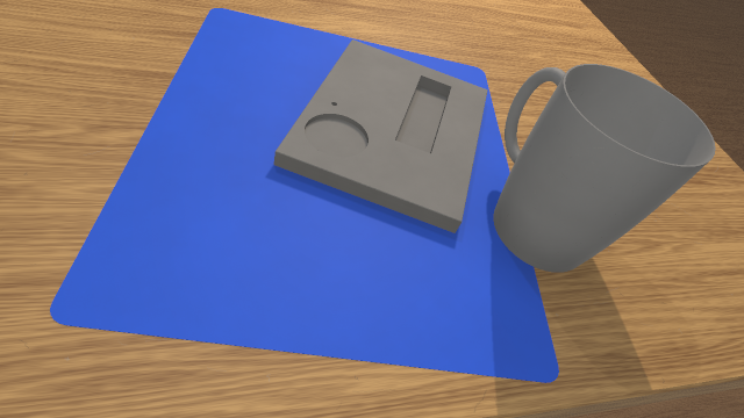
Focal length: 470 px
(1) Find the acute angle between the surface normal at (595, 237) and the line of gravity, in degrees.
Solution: 85
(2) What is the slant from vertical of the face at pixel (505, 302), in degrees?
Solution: 90
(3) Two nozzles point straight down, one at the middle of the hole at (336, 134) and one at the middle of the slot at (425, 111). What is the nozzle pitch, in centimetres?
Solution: 10
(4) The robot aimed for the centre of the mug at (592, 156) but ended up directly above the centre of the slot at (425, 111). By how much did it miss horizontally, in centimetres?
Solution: 14
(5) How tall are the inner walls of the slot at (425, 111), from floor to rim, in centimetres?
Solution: 1
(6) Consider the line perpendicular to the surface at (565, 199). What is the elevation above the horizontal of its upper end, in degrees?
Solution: 3
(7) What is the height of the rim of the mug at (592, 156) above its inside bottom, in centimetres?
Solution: 12
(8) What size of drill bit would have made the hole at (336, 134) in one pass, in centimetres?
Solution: 5
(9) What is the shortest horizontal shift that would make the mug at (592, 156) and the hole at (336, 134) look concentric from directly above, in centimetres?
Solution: 18
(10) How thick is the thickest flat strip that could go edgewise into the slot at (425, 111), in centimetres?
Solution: 3
